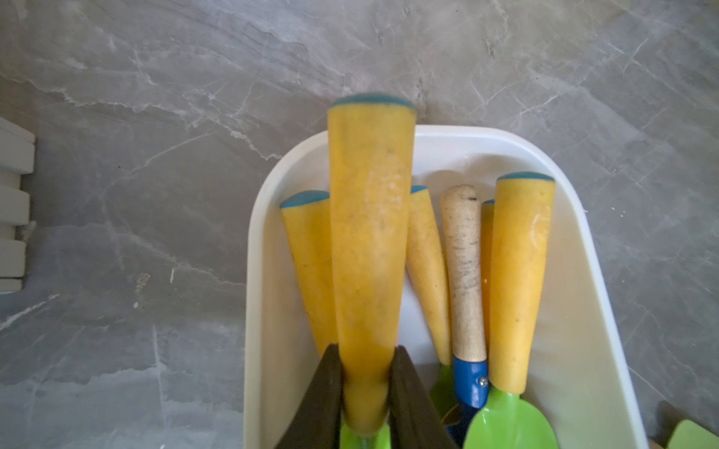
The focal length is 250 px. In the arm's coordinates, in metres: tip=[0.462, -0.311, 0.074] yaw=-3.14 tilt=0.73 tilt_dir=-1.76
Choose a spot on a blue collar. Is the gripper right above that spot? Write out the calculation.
Blue collar: at (470, 382)
Where the gripper would land: (359, 359)
Error right in the picture ≈ 0.065 m
Error up in the picture ≈ -0.022 m
Picture right, in the arm's axes = (cos(yaw), sin(yaw)) = (cos(-3.14), sin(-3.14)) = (-1.000, -0.002)
Picture up, in the arm's axes = (-sin(yaw), cos(yaw)) = (0.002, -1.000)
Move = error right · picture right + error up · picture up = 0.065 · (-1.000, -0.002) + (-0.022) · (0.002, -1.000) = (-0.065, 0.022) m
Target = tip + move = (0.462, -0.311) + (-0.065, 0.022) = (0.397, -0.289) m
Distance to move = √((-0.065)² + 0.022²) = 0.069 m
Lined up (within 0.02 m)? 0.069 ≥ 0.02, so no
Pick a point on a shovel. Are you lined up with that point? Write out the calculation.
Shovel: at (370, 252)
Where the gripper would land: (359, 359)
Error right in the picture ≈ -0.003 m
Error up in the picture ≈ 0.034 m
Picture right, in the arm's axes = (cos(yaw), sin(yaw)) = (cos(-3.14), sin(-3.14)) = (-1.000, -0.002)
Picture up, in the arm's axes = (-sin(yaw), cos(yaw)) = (0.002, -1.000)
Move = error right · picture right + error up · picture up = -0.003 · (-1.000, -0.002) + 0.034 · (0.002, -1.000) = (0.003, -0.034) m
Target = tip + move = (0.462, -0.311) + (0.003, -0.034) = (0.465, -0.345) m
Distance to move = √(0.003² + (-0.034)²) = 0.034 m
Lined up (within 0.02 m)? 0.034 ≥ 0.02, so no
